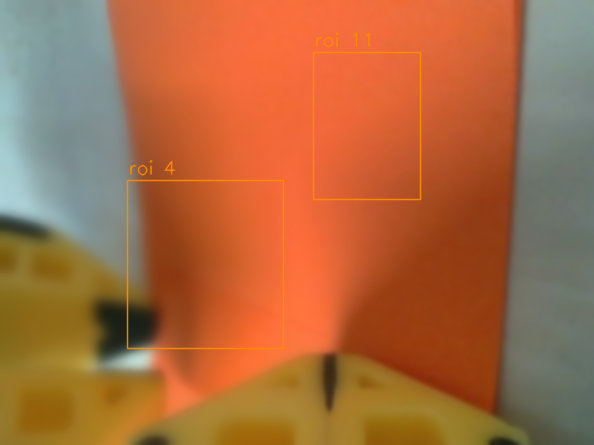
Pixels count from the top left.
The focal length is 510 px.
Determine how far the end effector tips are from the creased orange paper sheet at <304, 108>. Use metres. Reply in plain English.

Looks like 0.050 m.

